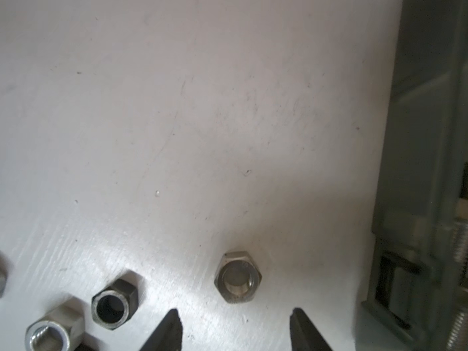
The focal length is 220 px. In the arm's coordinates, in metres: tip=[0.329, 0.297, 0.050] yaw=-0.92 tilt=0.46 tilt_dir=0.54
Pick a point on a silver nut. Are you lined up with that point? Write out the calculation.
Silver nut: pixel (238, 277)
Spot straight below the gripper: (231, 290)
Gap right in the image ≈ 0.004 m
Gap up in the image ≈ 0.006 m
Image right, in the arm's axes = (cos(yaw), sin(yaw)) = (cos(-0.92), sin(-0.92)) = (0.606, -0.796)
Image up, in the arm's axes = (-sin(yaw), cos(yaw)) = (0.796, 0.606)
Move = gap right × image right + gap up × image up = 0.004 × (0.606, -0.796) + 0.006 × (0.796, 0.606) = (0.007, 0.000) m
Target = tip + move = (0.329, 0.297) + (0.007, 0.000) = (0.336, 0.297) m
Length of the move = √(0.007² + 0.000²) = 0.007 m
Lined up (within 0.02 m)? 0.007 < 0.02, so yes
